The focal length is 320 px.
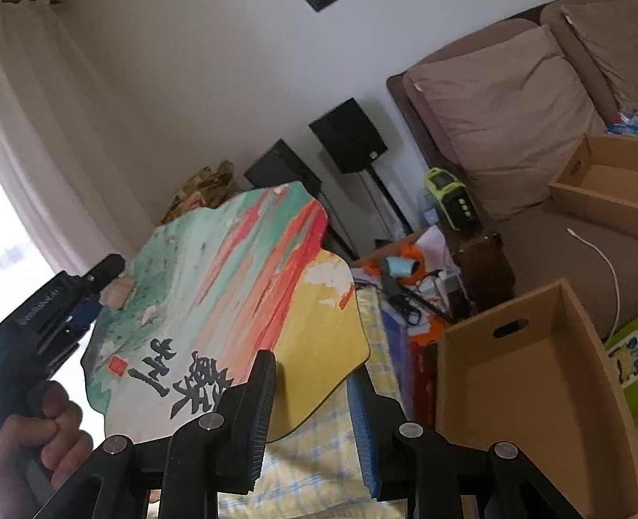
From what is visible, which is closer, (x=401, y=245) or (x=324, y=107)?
(x=401, y=245)

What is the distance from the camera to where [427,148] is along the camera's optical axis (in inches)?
42.52

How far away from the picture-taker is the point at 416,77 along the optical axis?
0.858 m

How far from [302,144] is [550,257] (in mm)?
973

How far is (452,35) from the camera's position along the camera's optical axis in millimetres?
913

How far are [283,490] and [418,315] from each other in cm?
55.7

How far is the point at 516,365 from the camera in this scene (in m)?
0.459

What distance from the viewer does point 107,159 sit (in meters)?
0.942

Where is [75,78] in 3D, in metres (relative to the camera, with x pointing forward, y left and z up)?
(0.906, 1.025, 0.797)

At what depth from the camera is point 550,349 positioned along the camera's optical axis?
0.429m

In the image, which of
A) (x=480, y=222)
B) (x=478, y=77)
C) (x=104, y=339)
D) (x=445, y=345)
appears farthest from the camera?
(x=478, y=77)

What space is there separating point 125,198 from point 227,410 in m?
1.113

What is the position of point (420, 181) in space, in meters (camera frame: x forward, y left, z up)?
(1.219, -0.405, 0.317)

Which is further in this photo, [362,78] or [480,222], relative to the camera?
[362,78]

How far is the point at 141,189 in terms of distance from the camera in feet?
3.439

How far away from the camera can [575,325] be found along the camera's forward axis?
367 millimetres

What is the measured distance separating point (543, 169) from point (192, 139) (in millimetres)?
1292

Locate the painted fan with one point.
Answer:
(225, 320)
